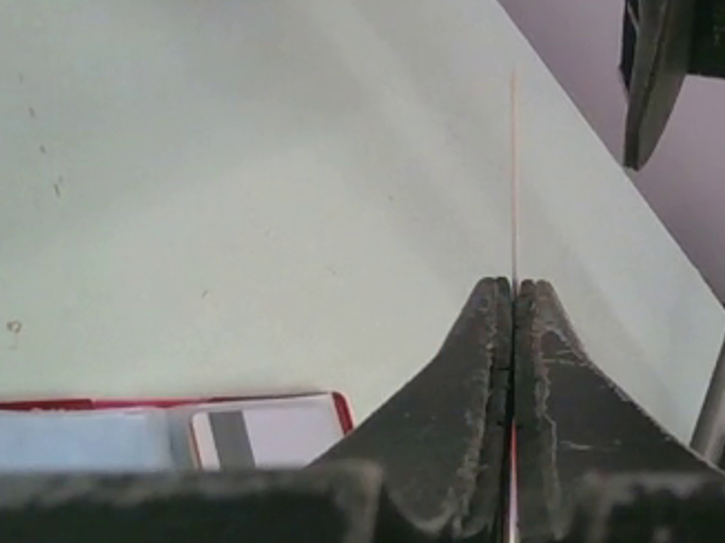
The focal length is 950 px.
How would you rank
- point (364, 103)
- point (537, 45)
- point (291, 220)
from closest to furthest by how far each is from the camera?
point (291, 220), point (364, 103), point (537, 45)

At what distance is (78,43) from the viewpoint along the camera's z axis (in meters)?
0.38

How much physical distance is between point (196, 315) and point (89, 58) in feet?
0.37

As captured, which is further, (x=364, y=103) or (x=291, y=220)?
(x=364, y=103)

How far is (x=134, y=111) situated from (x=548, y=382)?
0.32 metres

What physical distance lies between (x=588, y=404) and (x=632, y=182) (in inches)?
28.95

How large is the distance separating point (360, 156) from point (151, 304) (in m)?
0.17

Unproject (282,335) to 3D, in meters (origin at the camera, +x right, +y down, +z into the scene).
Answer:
(-0.028, 0.024, 0.377)

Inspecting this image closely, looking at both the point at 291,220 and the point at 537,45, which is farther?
the point at 537,45

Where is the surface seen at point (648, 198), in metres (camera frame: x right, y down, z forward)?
(0.246, -0.062, 0.792)

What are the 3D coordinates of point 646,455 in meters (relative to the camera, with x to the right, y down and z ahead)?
(0.024, 0.016, 0.079)

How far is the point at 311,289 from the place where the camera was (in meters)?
0.40

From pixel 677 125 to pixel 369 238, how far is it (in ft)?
1.37

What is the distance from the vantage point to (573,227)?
610mm

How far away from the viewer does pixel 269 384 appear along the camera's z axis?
35.9 cm

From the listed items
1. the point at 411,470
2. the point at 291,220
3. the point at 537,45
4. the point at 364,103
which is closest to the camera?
the point at 411,470

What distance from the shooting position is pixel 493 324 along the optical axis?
121mm

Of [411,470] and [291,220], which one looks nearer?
[411,470]

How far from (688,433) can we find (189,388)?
0.35 meters

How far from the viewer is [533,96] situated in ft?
2.24

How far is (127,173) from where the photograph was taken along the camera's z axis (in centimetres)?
36.6

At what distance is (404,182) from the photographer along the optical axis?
0.49 metres

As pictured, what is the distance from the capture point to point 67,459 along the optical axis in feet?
0.95
